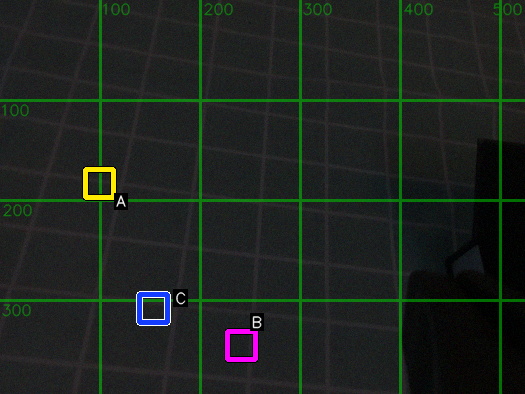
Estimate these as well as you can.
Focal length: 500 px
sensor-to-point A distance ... 33.3 cm
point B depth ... 29.9 cm
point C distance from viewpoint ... 30.0 cm
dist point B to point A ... 14.2 cm
